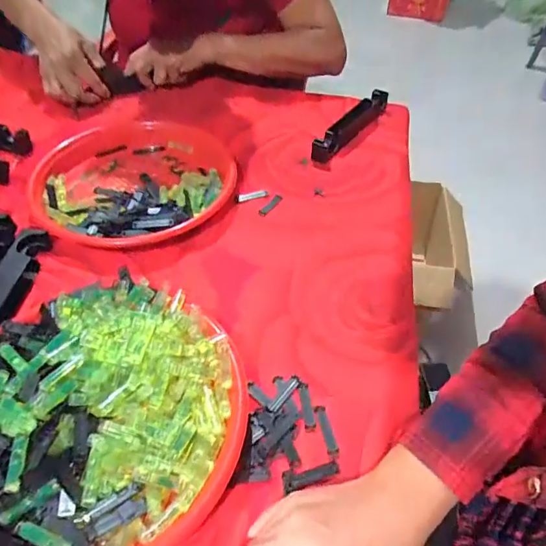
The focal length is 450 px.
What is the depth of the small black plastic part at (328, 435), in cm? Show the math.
Endpoints: (319, 406), (335, 458)
Real size ≈ 4.7 cm
Apparent size = sqrt((335 - 319)^2 + (458 - 406)^2) = 54 px
Distance from the camera = focal length * real size / apparent size = 450 * 4.7 / 54 = 39.2 cm
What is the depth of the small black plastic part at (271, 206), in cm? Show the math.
Endpoints: (260, 215), (281, 195)
Real size ≈ 3.7 cm
Apparent size = sqrt((281 - 260)^2 + (215 - 195)^2) = 29 px
Distance from the camera = focal length * real size / apparent size = 450 * 3.7 / 29 = 57.4 cm
